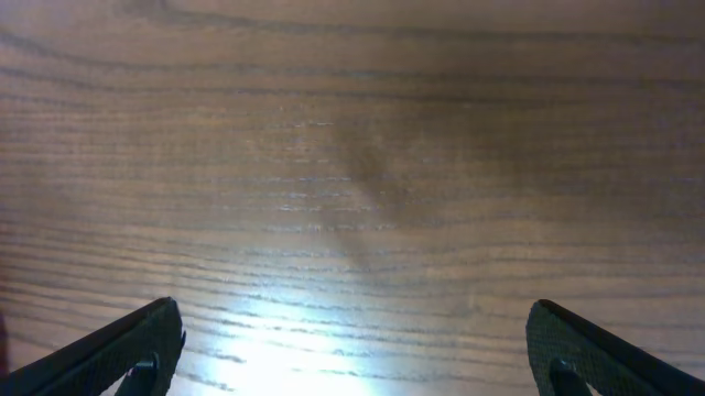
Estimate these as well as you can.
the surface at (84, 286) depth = 19.5 cm
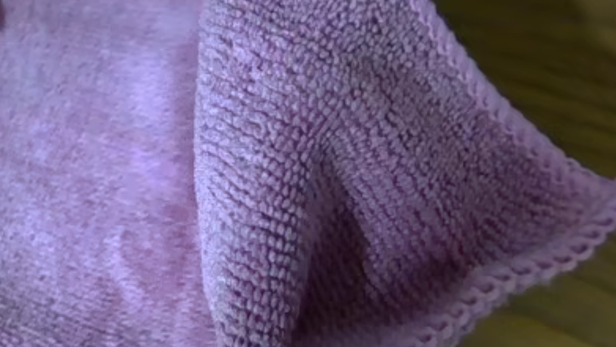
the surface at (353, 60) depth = 11.7 cm
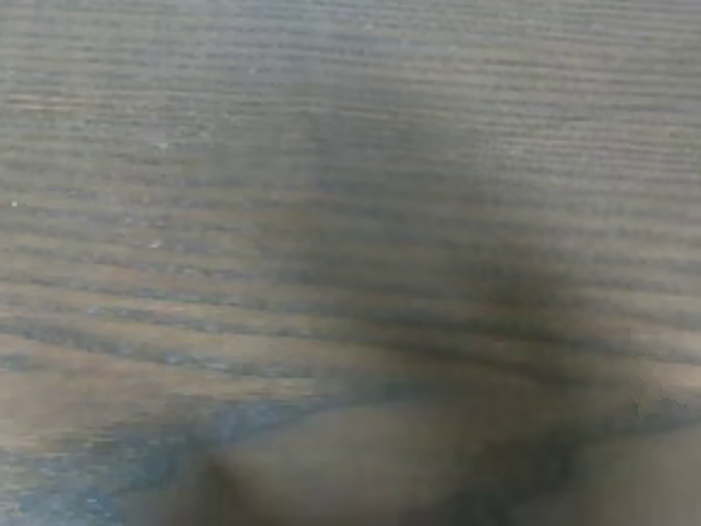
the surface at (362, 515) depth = 17.5 cm
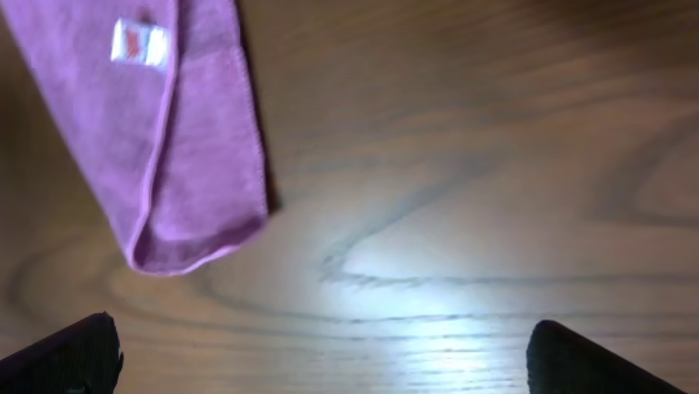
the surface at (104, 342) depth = 8.7 cm
